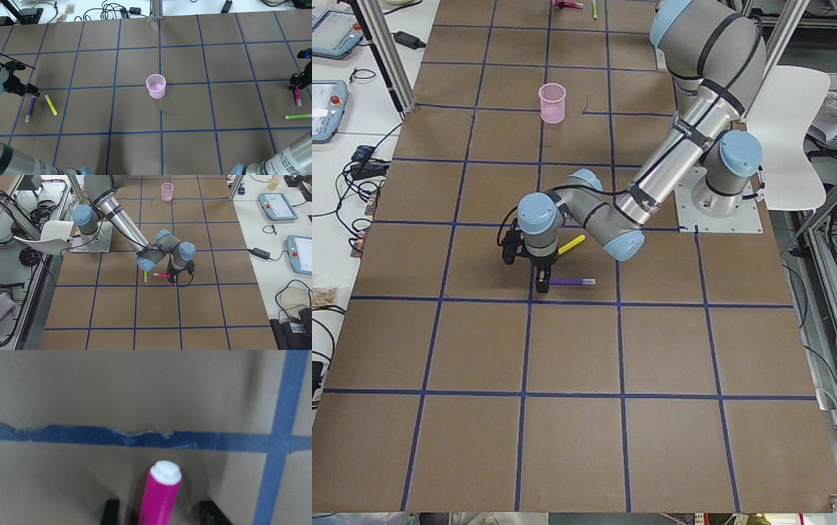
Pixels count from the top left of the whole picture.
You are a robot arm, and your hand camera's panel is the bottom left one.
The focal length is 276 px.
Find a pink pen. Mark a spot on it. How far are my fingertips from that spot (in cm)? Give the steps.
Where the fingertips would meet: pixel (160, 514), depth: about 16.0 cm
Pink pen: pixel (160, 509), depth: about 13.6 cm
Forward = object depth - fingertip depth = 13.6 - 16.0 = -2.4 cm
Right of the fingertips: about -0.2 cm
Down from the fingertips: about -1.1 cm
Total distance = sqrt(forward^2 + right^2 + down^2) = sqrt((-2.4)^2 + (-0.2)^2 + (-1.1)^2) = 2.6 cm
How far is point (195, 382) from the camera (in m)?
0.127
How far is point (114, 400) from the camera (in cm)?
13.1
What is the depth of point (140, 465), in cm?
14.2
